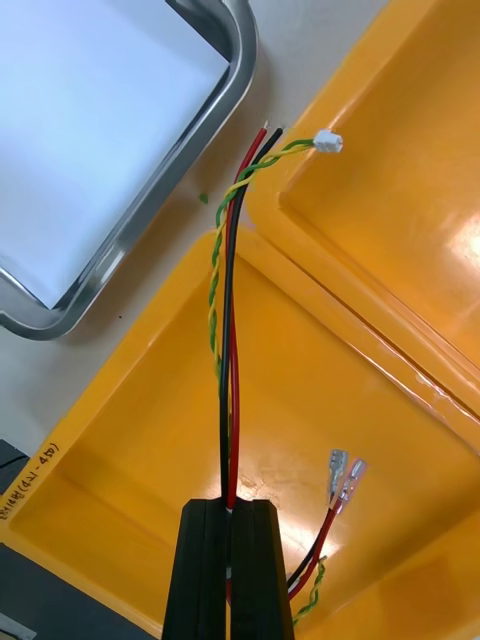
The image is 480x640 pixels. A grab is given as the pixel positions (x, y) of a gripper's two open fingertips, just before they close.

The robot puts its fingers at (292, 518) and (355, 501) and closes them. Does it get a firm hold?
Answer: Yes

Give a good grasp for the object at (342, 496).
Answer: [[317, 477], [344, 553]]

